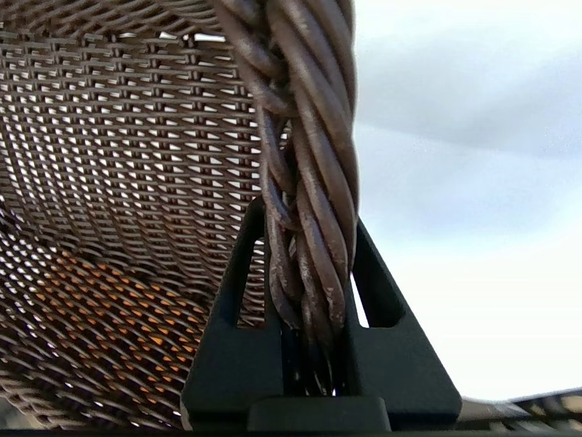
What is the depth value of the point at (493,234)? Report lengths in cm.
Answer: 28.1 centimeters
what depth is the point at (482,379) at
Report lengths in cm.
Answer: 32.4 centimeters
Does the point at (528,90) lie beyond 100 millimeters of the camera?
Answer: Yes
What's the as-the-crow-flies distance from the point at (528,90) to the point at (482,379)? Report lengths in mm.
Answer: 221 millimeters
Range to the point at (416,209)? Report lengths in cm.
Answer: 29.7 centimeters
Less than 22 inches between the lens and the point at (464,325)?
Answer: Yes
